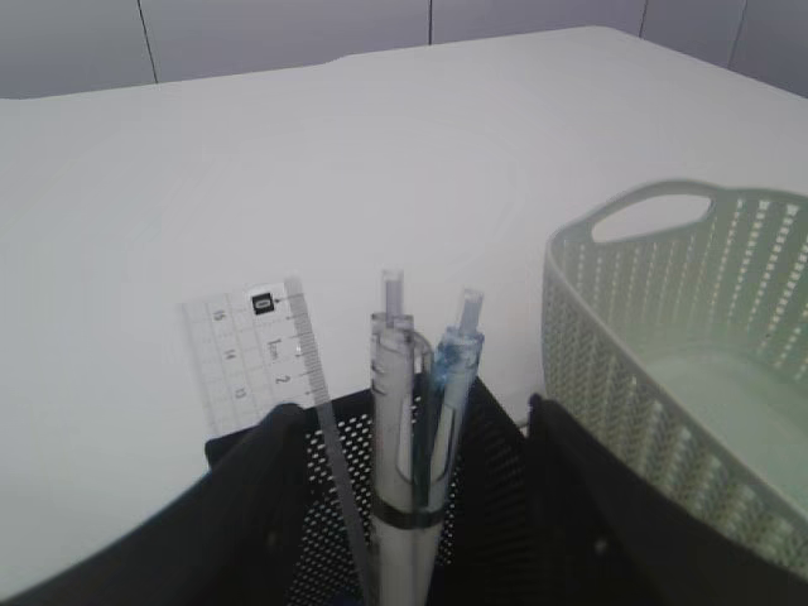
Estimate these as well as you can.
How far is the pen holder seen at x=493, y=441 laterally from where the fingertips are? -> 2.0 cm right
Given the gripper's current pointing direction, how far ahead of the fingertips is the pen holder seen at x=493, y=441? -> approximately 3.5 cm
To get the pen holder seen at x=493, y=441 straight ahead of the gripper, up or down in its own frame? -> down
